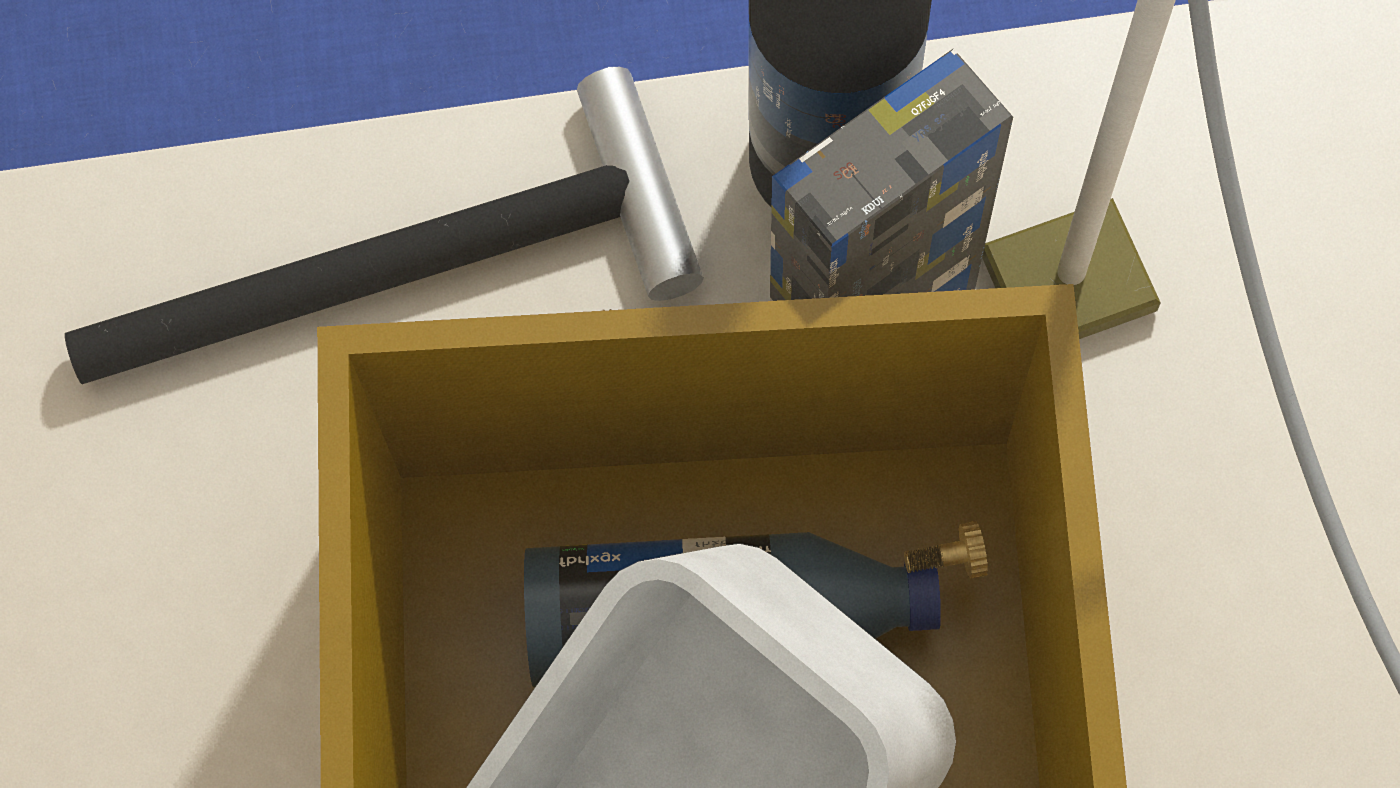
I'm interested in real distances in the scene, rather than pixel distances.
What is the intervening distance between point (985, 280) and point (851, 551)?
16.4 cm

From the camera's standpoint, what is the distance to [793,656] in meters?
0.952

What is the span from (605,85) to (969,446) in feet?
0.785

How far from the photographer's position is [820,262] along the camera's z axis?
1.062 meters

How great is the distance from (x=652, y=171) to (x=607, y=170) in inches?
0.83

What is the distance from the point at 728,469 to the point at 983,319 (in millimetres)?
195

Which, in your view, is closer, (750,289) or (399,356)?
(399,356)

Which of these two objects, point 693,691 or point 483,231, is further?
point 483,231

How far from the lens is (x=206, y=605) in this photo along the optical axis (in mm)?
1191

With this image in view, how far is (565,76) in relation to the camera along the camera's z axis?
2251 millimetres

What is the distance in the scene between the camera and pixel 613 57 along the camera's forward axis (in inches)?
88.80

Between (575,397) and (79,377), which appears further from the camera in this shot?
(79,377)

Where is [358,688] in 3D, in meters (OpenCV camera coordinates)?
(-0.131, 0.113, 1.021)

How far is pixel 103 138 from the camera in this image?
7.348 ft

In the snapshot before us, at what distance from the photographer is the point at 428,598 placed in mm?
1187

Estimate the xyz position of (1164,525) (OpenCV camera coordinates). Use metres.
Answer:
(0.209, 0.059, 1.195)

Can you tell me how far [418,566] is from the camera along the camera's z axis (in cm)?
119.2
